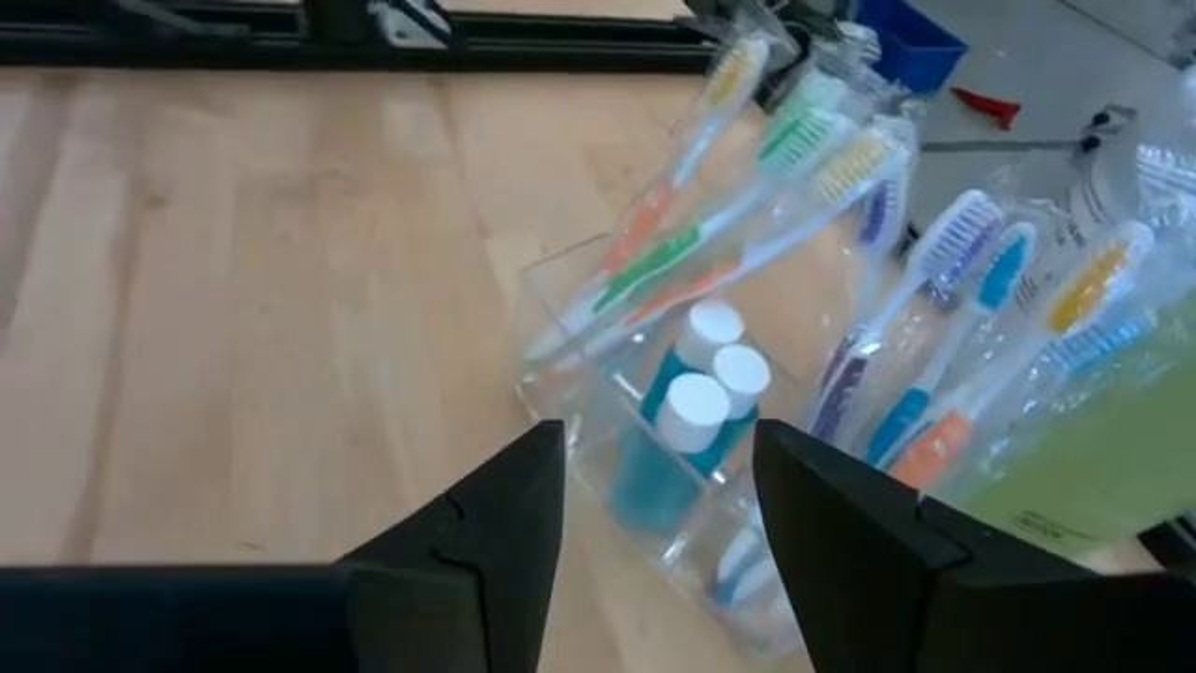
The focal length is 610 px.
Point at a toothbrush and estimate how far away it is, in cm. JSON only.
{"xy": [1015, 245], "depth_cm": 19.7}
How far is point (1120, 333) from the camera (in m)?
0.18
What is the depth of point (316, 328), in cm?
31.6
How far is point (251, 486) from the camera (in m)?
0.26
